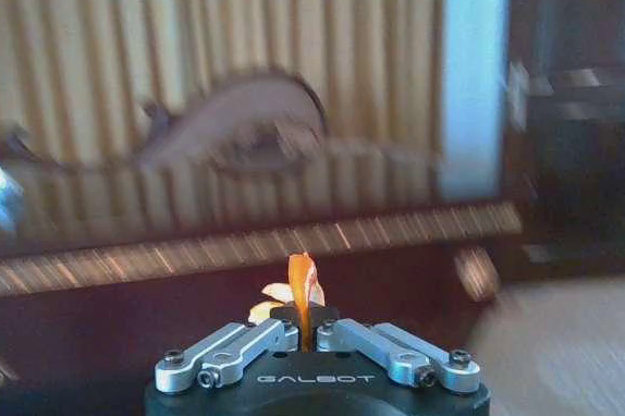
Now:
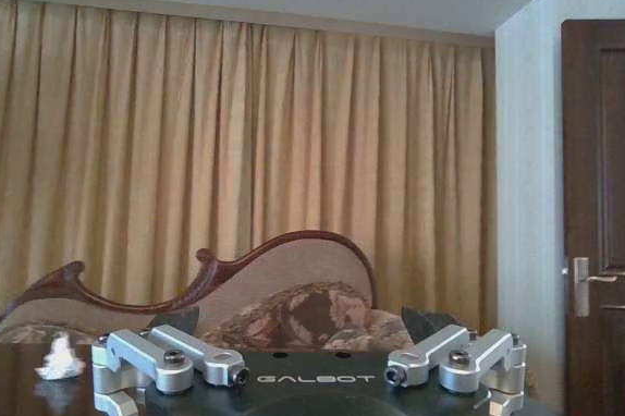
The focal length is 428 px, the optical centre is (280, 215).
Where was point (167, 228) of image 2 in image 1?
[106, 82]
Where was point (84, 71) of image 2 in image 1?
out of view
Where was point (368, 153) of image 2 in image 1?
out of view
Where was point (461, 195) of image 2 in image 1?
[412, 20]
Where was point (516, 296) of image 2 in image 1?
[460, 117]
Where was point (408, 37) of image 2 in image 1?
out of view
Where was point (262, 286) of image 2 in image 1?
[212, 129]
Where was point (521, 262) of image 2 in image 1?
[466, 83]
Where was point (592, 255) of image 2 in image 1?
[531, 65]
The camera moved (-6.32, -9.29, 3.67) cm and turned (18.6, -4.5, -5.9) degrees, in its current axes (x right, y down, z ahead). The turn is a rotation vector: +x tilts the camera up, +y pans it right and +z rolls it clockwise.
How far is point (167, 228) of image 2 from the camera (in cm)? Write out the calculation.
In image 1: (106, 82)
Lens distortion: small
With the camera's turn undone = (106, 82) rotated by (-18.6, 4.5, 5.9) degrees = (158, 212)
Disparity in y = 212 - 228 = -16 px
Pixels from centre = 212 - 215 = -3 px
Depth = (focal length · move down - pixels from centre · move ahead) / disparity = (428 · (-9.29) - (-3) · 3.67) / (-16) = (-3976.12 - (-11.01)) / (-16) = -3965.11 / (-16) = 247.8 cm
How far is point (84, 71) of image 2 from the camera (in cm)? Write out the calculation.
In image 1: out of view, so can't triangulate
Depth by eye ≈ 244.1 cm
